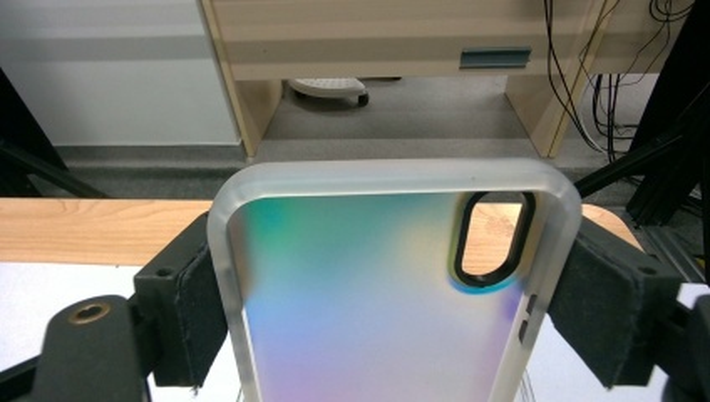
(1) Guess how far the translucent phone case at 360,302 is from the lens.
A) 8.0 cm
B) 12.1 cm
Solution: A)
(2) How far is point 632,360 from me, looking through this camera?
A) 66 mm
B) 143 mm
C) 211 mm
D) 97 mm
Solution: A)
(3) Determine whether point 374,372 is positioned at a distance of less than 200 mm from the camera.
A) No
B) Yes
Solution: B)
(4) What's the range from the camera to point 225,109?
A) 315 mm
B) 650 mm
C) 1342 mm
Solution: C)
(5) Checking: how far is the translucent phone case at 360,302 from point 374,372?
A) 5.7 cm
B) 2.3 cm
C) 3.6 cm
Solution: B)
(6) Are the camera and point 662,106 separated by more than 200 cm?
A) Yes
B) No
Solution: B)
